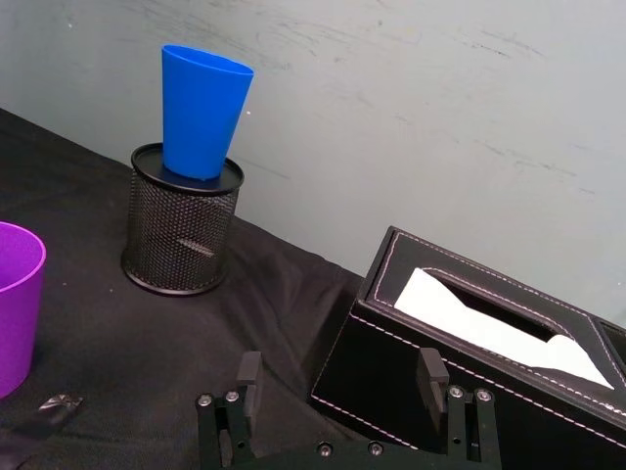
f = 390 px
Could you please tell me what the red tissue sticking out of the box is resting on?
The tissue is white, not red; it rests on the box's top.
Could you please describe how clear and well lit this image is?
The image is fairly clear with adequate lighting, though the dark areas show little detail.
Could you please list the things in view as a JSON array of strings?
["blue cup", "black mesh holder", "purple cup", "black tissue box with light stitching", "white tissue", "black cloth", "grey wall", "black gripper"]
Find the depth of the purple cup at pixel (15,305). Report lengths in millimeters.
172 mm
